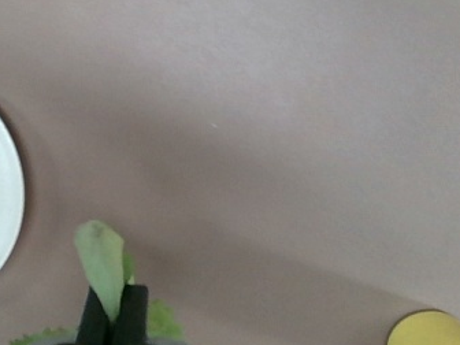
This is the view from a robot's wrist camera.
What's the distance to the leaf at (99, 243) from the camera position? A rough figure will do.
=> The leaf at (99, 243) sits about 7in away.
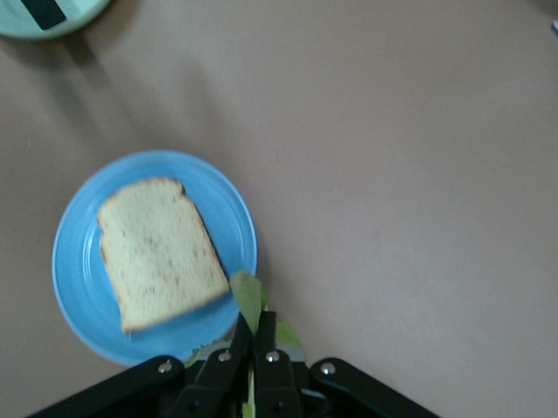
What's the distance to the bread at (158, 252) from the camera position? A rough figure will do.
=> The bread at (158, 252) sits about 12in away.
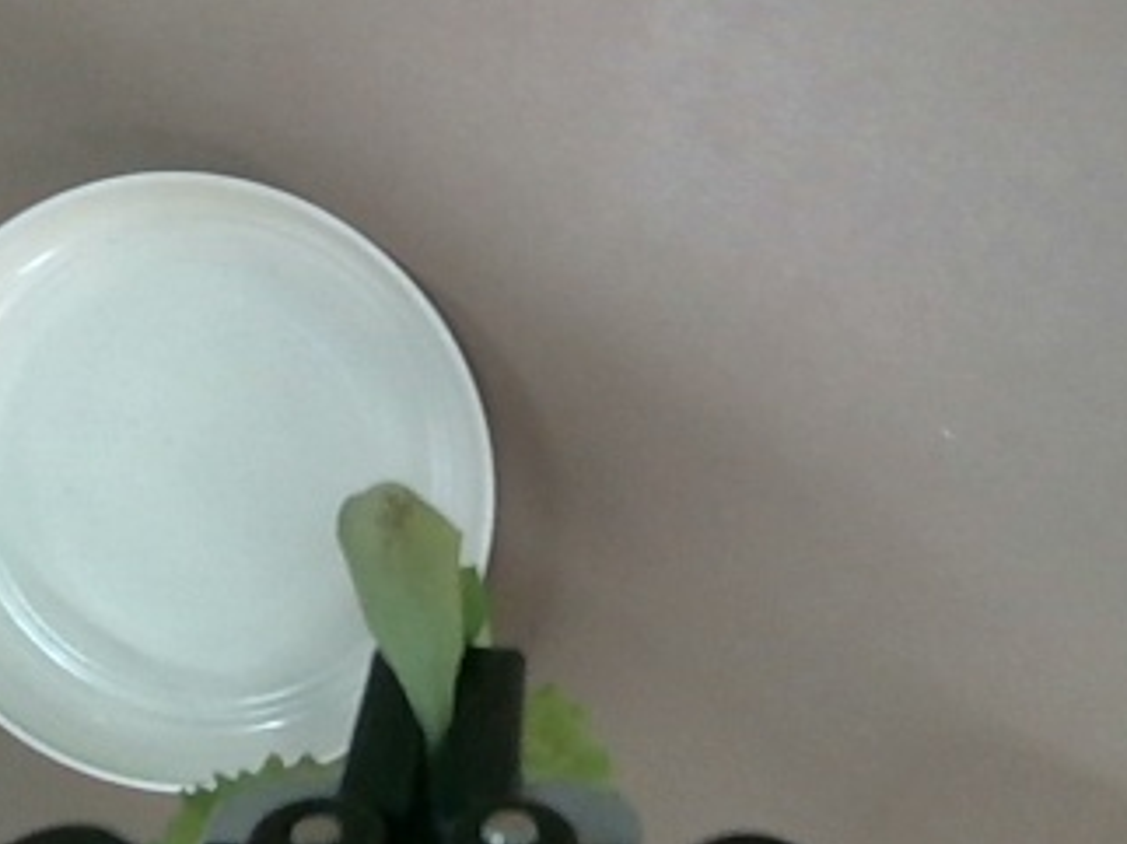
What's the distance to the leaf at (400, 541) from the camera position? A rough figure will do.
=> The leaf at (400, 541) sits about 7in away.
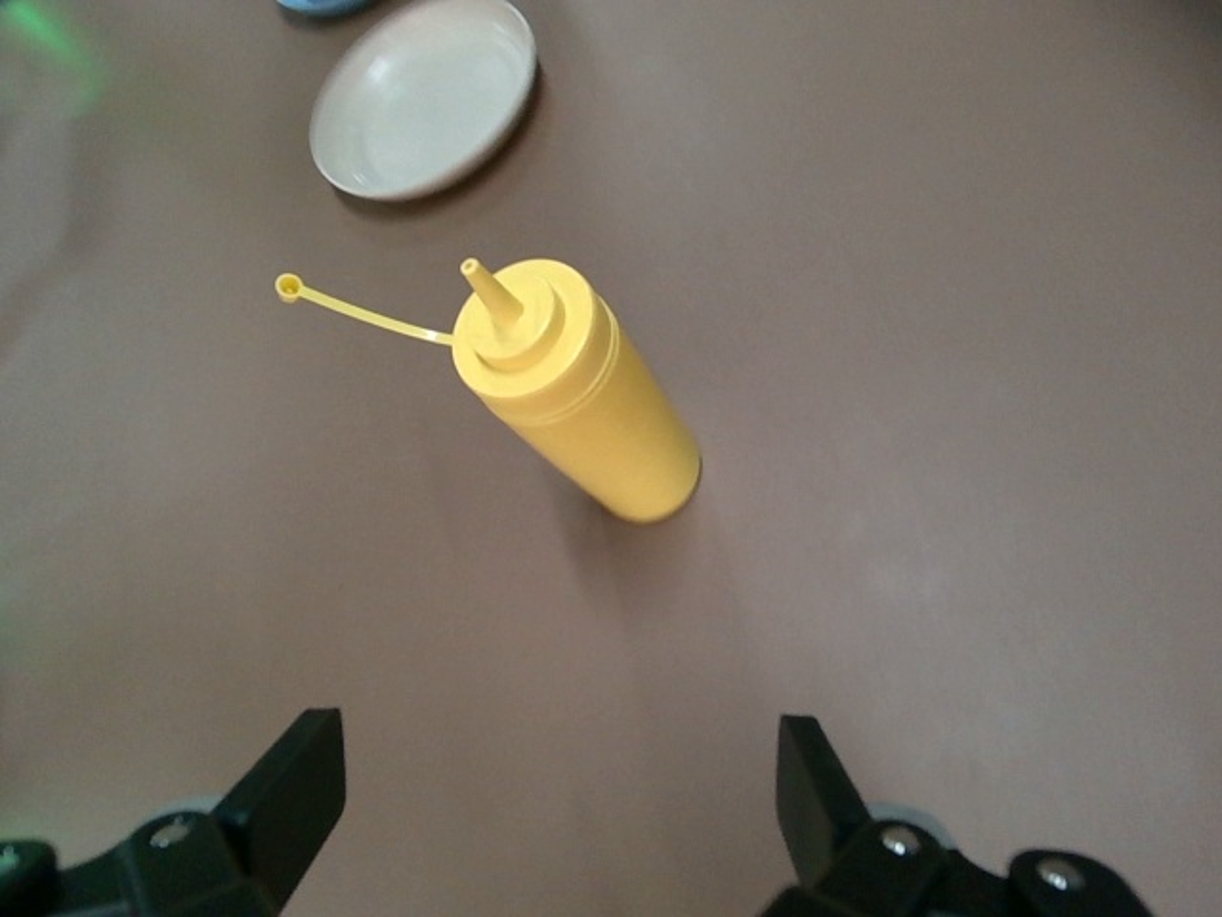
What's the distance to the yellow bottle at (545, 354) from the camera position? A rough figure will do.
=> The yellow bottle at (545, 354) sits about 11in away.
